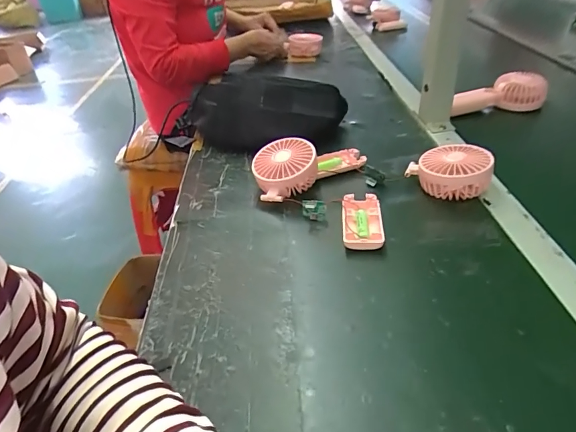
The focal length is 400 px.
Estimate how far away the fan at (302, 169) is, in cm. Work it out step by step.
Edge pixels: (261, 200), (364, 156)
Actual span ≈ 16.2 cm
Span in the image = √((364 - 261)² + (200 - 156)²) = 112 px
Depth = focal length × actual span / span in the image = 400 × 16.2 / 112 = 57.9 cm
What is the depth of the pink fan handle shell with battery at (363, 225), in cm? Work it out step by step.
Edge pixels: (367, 193), (367, 250)
Actual span ≈ 6.9 cm
Span in the image = 250 - 193 = 57 px
Depth = focal length × actual span / span in the image = 400 × 6.9 / 57 = 48.4 cm
